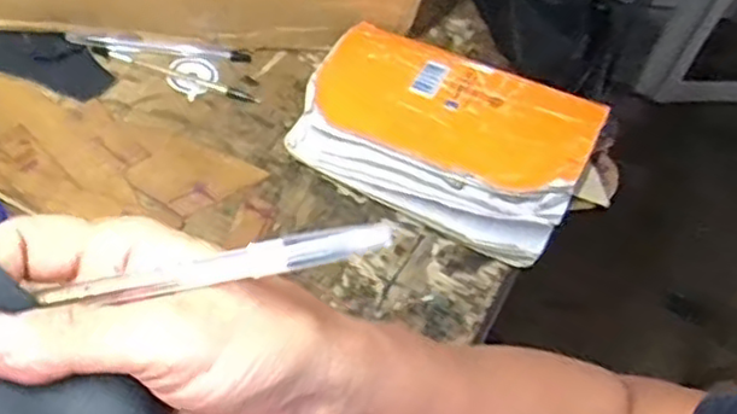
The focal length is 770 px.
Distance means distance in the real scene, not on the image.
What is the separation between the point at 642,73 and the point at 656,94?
0.240 feet

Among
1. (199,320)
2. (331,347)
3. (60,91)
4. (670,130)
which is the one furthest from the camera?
(670,130)

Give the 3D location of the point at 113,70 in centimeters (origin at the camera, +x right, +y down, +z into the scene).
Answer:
(-20.1, -10.8, 59.5)

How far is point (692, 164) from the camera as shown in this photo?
1751 millimetres

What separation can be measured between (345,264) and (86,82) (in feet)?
0.820

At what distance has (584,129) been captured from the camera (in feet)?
1.816

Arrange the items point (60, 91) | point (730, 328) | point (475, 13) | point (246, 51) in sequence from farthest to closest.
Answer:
point (730, 328), point (475, 13), point (246, 51), point (60, 91)

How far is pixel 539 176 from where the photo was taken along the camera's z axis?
520mm

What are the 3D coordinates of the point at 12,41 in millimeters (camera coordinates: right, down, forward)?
(-281, -131, 589)

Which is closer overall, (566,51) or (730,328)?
(566,51)

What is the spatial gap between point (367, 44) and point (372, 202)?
0.410 feet

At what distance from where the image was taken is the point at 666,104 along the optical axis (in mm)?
1790

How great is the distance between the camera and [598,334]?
1524mm

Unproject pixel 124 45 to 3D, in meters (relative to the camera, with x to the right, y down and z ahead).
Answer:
(-0.195, -0.130, 0.606)

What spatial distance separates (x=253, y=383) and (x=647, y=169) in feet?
5.370

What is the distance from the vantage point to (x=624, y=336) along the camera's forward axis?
152.2cm

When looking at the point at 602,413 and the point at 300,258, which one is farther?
the point at 602,413

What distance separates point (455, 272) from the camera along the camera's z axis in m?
0.539

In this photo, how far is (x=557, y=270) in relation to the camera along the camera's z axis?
157.7cm

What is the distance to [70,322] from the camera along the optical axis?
0.670ft

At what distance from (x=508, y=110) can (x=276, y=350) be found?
371 mm

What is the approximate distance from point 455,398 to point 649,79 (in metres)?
1.642

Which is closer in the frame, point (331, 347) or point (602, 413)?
point (331, 347)
